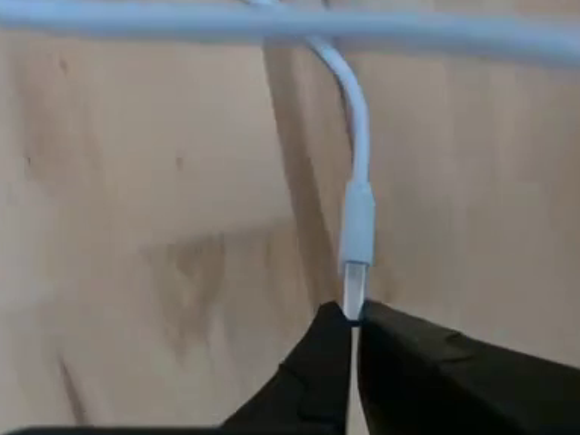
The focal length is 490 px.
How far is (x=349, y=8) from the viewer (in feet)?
0.405

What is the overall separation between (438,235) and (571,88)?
0.165ft

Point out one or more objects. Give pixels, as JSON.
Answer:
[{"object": "white cable", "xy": [265, 20]}]

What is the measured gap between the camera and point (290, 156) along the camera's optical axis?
0.127 metres

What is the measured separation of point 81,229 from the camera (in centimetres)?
12.9

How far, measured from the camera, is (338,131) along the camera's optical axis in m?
0.126

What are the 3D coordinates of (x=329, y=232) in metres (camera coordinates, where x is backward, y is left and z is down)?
(-0.129, -0.010, 0.004)

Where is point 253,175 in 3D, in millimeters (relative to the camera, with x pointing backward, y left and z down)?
(-127, 9, -11)

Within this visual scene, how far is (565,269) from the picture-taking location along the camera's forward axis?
0.422 feet

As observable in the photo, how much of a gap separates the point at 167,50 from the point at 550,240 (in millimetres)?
111

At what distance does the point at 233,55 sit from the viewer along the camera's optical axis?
12.5cm

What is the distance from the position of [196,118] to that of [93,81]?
27 millimetres

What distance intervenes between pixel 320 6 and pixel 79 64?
6.2cm

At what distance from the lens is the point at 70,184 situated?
128mm

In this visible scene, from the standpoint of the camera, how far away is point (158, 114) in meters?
0.126
